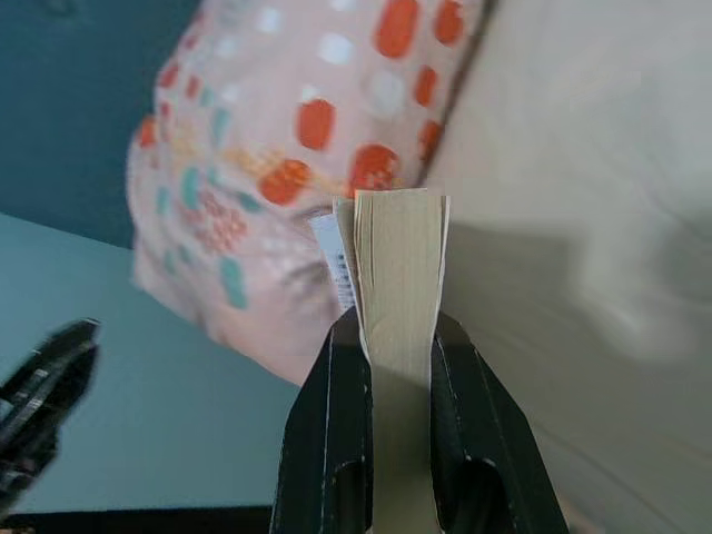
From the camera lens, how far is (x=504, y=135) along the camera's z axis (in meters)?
0.26

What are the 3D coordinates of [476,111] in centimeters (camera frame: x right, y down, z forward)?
(7.4, -9.4, 27.9)

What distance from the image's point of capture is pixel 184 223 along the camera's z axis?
1.111ft

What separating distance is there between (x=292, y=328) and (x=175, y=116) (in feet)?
0.71

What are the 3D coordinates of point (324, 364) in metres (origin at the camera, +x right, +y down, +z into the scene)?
(-0.006, 0.018, 0.082)

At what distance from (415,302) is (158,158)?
0.38 meters

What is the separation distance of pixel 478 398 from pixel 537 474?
1.3cm

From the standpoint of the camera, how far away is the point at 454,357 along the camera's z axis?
81 mm

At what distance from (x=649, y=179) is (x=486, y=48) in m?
0.15

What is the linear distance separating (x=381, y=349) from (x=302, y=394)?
0.64 inches

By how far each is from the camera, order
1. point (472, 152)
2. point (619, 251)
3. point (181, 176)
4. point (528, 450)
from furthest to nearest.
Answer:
point (181, 176) → point (472, 152) → point (619, 251) → point (528, 450)

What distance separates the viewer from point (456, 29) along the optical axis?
29.2 cm

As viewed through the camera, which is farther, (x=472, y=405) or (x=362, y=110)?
(x=362, y=110)

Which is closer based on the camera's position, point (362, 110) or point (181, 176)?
point (362, 110)

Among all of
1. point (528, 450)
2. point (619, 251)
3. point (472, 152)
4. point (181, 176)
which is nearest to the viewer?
point (528, 450)

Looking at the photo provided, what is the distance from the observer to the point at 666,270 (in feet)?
0.52

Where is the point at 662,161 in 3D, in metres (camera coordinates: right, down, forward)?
(0.116, -0.039, 0.171)

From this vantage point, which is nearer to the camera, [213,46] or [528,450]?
[528,450]

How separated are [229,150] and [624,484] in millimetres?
277

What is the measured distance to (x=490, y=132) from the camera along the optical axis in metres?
0.27

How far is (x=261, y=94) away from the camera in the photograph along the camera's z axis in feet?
1.00

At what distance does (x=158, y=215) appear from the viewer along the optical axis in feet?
1.26

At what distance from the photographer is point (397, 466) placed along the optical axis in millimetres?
81
